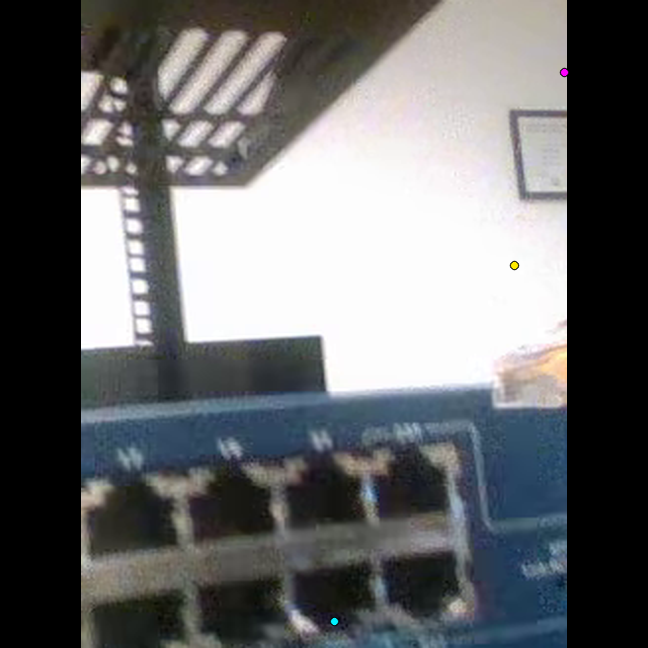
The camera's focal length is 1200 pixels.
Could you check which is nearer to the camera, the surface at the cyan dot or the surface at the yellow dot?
The surface at the cyan dot
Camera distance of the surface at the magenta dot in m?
3.43m
